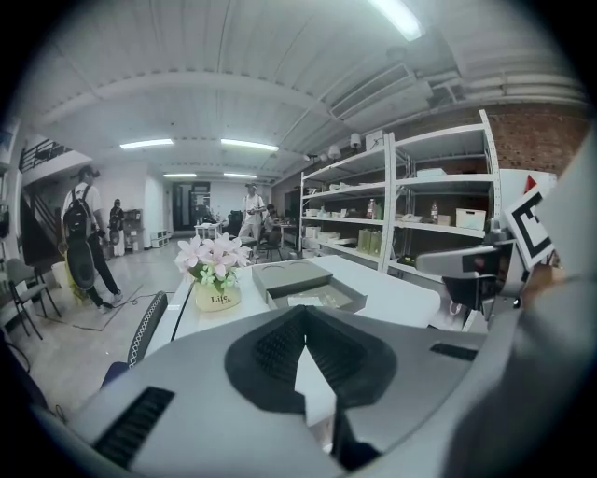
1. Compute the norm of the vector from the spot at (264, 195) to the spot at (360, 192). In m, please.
4.73
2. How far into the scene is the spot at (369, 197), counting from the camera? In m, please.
2.18
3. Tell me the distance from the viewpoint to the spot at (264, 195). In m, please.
5.80
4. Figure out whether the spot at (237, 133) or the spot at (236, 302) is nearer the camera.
spot at (236, 302)
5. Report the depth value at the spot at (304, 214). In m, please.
3.27
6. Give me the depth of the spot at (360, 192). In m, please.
1.94
